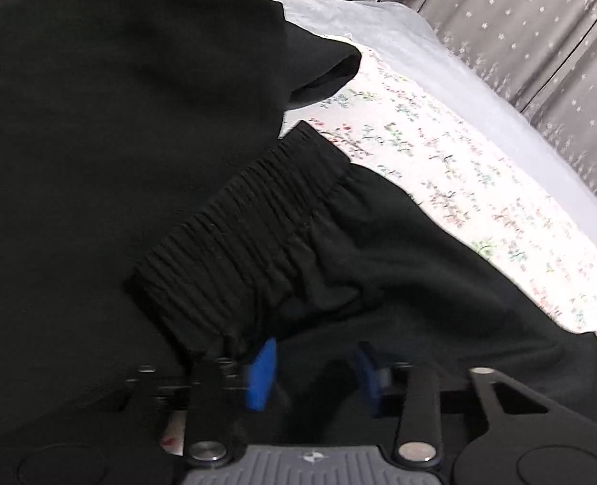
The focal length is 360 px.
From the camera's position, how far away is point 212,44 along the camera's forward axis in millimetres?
159

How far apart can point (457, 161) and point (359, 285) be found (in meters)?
0.241

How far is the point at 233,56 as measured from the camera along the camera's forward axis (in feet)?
0.546

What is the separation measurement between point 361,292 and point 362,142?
0.491ft

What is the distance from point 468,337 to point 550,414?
0.116 m

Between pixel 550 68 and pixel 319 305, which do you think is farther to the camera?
pixel 550 68

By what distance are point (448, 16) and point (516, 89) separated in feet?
1.788

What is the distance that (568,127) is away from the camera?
1477 millimetres

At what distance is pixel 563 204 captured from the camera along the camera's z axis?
1.693 feet

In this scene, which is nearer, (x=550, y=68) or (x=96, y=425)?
(x=96, y=425)

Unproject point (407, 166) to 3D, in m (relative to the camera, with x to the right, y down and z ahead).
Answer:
(0.090, -0.064, 0.282)

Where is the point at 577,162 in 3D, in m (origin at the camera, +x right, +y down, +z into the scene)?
(1.589, -0.491, 1.536)

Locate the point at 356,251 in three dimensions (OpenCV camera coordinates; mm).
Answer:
(28, 4, 173)

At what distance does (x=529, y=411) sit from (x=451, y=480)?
0.118 feet

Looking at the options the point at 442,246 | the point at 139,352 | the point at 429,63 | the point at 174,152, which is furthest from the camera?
the point at 429,63

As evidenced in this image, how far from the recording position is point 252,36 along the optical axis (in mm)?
172

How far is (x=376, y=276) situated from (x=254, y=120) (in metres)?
0.102

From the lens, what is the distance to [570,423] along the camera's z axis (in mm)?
53

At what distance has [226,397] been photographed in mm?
79

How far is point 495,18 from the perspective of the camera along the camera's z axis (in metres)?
1.403

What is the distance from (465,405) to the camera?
0.078 m

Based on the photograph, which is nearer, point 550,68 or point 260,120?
point 260,120

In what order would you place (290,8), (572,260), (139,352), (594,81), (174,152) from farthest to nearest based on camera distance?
1. (594,81)
2. (290,8)
3. (572,260)
4. (174,152)
5. (139,352)
